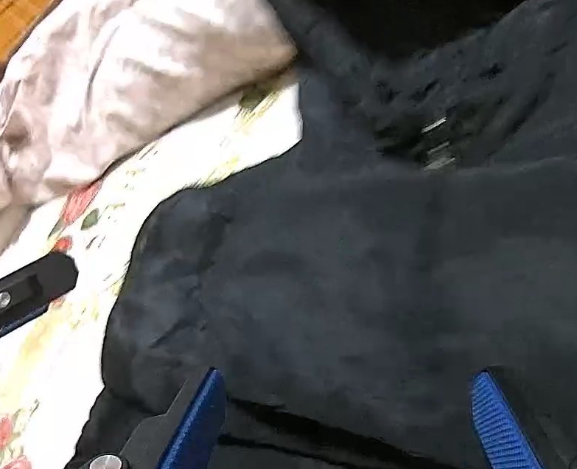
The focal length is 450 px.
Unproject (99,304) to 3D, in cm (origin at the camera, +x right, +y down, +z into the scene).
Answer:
(-20.2, 7.1, 45.0)

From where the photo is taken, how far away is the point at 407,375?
175 millimetres

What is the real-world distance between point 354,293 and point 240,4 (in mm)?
363

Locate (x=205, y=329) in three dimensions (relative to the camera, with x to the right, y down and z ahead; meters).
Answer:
(-0.051, 0.057, 0.270)

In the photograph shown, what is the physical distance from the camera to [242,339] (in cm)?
24.2

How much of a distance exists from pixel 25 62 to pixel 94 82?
0.520 ft

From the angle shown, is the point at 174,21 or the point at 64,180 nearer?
the point at 174,21

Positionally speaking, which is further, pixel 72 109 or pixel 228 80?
pixel 72 109

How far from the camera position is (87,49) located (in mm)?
618

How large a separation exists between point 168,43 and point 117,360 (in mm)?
380

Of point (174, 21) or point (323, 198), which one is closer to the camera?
point (323, 198)

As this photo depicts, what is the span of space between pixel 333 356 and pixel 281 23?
0.248 m

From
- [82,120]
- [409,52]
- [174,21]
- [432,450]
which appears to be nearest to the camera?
[432,450]

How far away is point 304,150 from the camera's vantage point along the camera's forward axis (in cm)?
32.2

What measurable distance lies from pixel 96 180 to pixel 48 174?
11.8cm

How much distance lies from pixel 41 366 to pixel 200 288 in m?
0.295

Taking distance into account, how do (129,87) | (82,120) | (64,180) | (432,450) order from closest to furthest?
(432,450) → (129,87) → (82,120) → (64,180)

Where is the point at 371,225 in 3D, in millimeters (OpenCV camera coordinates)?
(42, -5, 228)

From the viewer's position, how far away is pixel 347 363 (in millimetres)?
193

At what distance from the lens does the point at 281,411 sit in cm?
20.6

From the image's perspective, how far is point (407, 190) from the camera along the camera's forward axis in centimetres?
22.5

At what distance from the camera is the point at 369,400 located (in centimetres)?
17.7

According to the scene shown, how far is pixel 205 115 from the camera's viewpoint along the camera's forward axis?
573 mm
